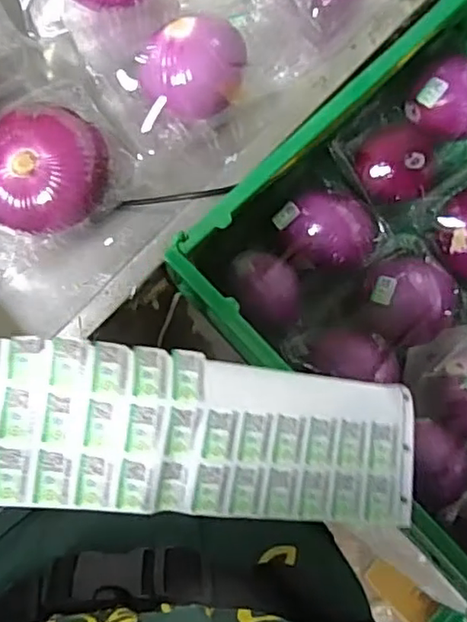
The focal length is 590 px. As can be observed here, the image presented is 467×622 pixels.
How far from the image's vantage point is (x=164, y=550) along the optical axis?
1.098 feet

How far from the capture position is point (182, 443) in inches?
11.66

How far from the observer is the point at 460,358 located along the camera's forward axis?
0.608 m

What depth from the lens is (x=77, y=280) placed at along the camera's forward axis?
550 millimetres

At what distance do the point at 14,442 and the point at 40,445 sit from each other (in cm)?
1.3

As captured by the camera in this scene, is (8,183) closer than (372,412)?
No

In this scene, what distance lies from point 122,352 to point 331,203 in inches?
12.79

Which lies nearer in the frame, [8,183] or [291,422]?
[291,422]

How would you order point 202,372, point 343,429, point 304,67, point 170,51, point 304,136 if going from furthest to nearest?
point 304,67
point 170,51
point 304,136
point 343,429
point 202,372

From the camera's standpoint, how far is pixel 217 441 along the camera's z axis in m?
0.302

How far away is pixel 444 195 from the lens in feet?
2.124

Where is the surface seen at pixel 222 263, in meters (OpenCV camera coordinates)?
(-0.014, -0.050, 0.622)

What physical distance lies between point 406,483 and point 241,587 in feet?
0.352

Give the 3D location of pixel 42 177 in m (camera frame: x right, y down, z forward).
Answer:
(-0.157, -0.110, 0.467)

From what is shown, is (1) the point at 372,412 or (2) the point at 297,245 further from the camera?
(2) the point at 297,245

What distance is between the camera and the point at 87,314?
1.646ft

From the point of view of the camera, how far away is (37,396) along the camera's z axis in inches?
10.85

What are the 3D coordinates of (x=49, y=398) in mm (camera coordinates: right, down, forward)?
(-89, 42, 277)

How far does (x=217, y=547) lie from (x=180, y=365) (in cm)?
12.5

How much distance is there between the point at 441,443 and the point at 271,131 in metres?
0.332

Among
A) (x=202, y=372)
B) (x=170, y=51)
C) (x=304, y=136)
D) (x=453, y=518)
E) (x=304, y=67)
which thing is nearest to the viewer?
(x=202, y=372)

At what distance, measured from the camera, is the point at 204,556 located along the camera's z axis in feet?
1.120

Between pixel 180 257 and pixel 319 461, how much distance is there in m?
0.173
